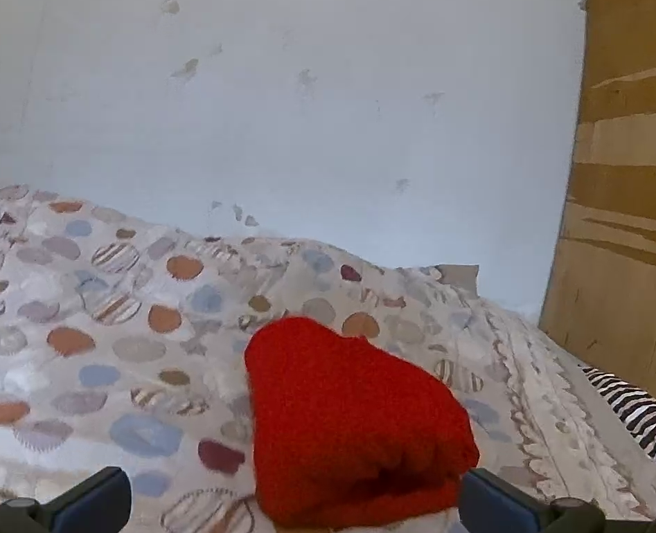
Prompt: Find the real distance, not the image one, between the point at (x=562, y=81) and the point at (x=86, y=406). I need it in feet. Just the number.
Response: 6.2

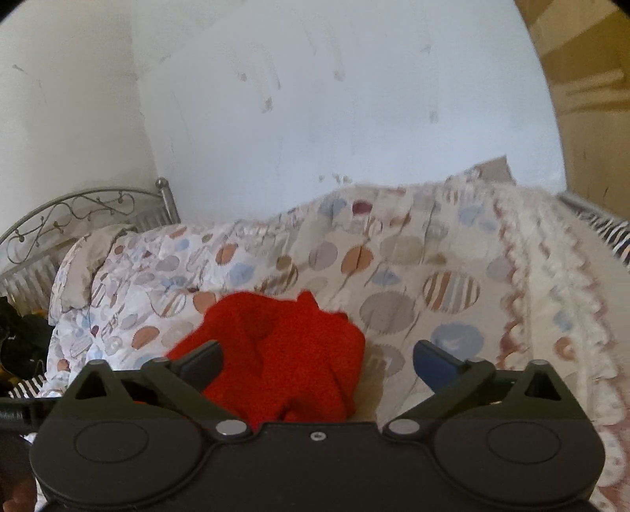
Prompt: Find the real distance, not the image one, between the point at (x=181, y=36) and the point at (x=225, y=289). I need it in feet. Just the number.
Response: 6.1

